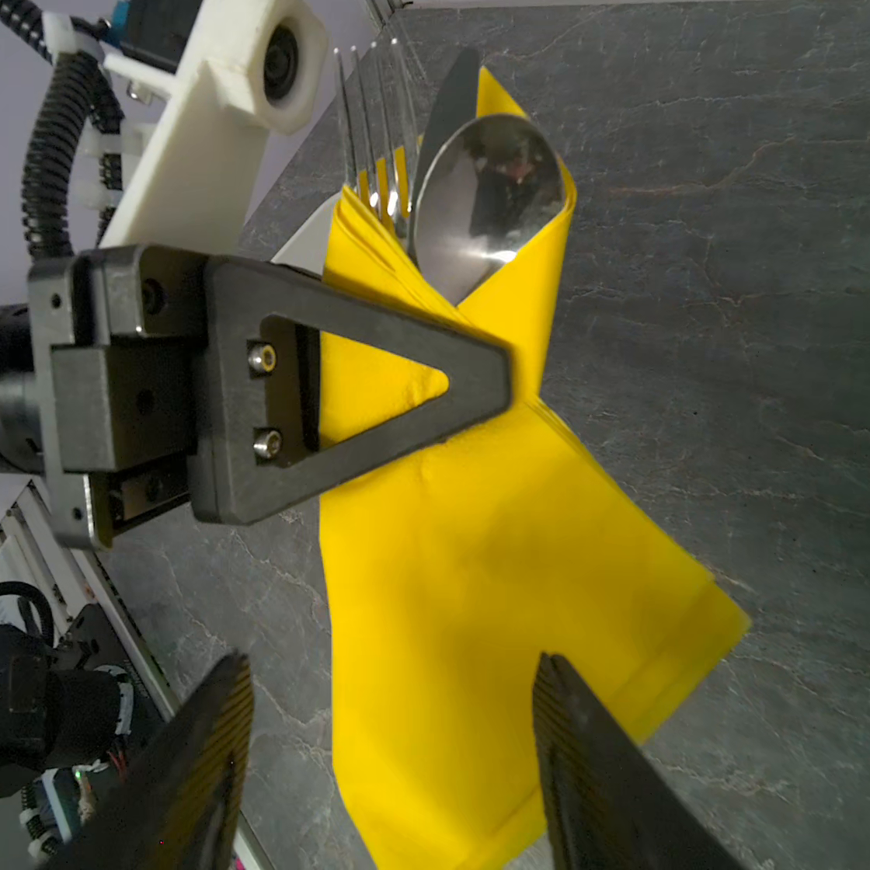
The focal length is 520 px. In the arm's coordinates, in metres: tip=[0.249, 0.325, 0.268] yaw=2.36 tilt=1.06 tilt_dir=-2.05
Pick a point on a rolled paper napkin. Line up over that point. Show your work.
Rolled paper napkin: at (483, 583)
Spot straight below the gripper: (462, 689)
Gap right in the picture: about 0.009 m
Gap up in the picture: about 0.021 m
Picture right, in the arm's axes = (cos(yaw), sin(yaw)) = (cos(2.36), sin(2.36)) = (-0.710, 0.704)
Picture up, in the arm's axes = (-sin(yaw), cos(yaw)) = (-0.704, -0.710)
Move = gap right * picture right + gap up * picture up = 0.009 * (-0.710, 0.704) + 0.021 * (-0.704, -0.710) = (-0.021, -0.009) m
Target = tip + move = (0.249, 0.325) + (-0.021, -0.009) = (0.228, 0.316) m
Distance to move = sqrt((-0.021)^2 + (-0.009)^2) = 0.023 m
Lined up before moving (within 0.02 m)? 0.023 >= 0.02, so no
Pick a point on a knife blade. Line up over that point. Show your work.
Knife blade: at (450, 99)
Spot straight below the gripper: (462, 689)
Gap right in the picture: about 0.026 m, after correcting for the viewing angle (in raw pixels, the point is left of the landing spot)
Gap up in the picture: about 0.122 m
Picture right, in the arm's axes = (cos(yaw), sin(yaw)) = (cos(2.36), sin(2.36)) = (-0.710, 0.704)
Picture up, in the arm's axes = (-sin(yaw), cos(yaw)) = (-0.704, -0.710)
Move = gap right * picture right + gap up * picture up = 0.026 * (-0.710, 0.704) + 0.122 * (-0.704, -0.710) = (-0.104, -0.068) m
Target = tip + move = (0.249, 0.325) + (-0.104, -0.068) = (0.145, 0.257) m
Distance to move = sqrt((-0.104)^2 + (-0.068)^2) = 0.124 m
Lined up before moving (within 0.02 m)? 0.124 >= 0.02, so no
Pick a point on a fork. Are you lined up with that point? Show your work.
Fork: at (394, 215)
Spot straight below the gripper: (462, 689)
Gap right in the picture: about 0.006 m, after correcting for the viewing angle (in raw pixels, the point is left of the landing spot)
Gap up in the picture: about 0.102 m
Picture right, in the arm's axes = (cos(yaw), sin(yaw)) = (cos(2.36), sin(2.36)) = (-0.710, 0.704)
Picture up, in the arm's axes = (-sin(yaw), cos(yaw)) = (-0.704, -0.710)
Move = gap right * picture right + gap up * picture up = 0.006 * (-0.710, 0.704) + 0.102 * (-0.704, -0.710) = (-0.076, -0.068) m
Target = tip + move = (0.249, 0.325) + (-0.076, -0.068) = (0.173, 0.257) m
Distance to move = sqrt((-0.076)^2 + (-0.068)^2) = 0.102 m
Lined up (within 0.02 m)? 0.102 >= 0.02, so no
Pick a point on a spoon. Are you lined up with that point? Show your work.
Spoon: at (491, 189)
Spot straight below the gripper: (462, 689)
Gap right in the picture: about 0.031 m
Gap up in the picture: about 0.099 m
Picture right, in the arm's axes = (cos(yaw), sin(yaw)) = (cos(2.36), sin(2.36)) = (-0.710, 0.704)
Picture up, in the arm's axes = (-sin(yaw), cos(yaw)) = (-0.704, -0.710)
Move = gap right * picture right + gap up * picture up = 0.031 * (-0.710, 0.704) + 0.099 * (-0.704, -0.710) = (-0.092, -0.048) m
Target = tip + move = (0.249, 0.325) + (-0.092, -0.048) = (0.157, 0.277) m
Distance to move = sqrt((-0.092)^2 + (-0.048)^2) = 0.104 m
Lined up (within 0.02 m)? 0.104 >= 0.02, so no
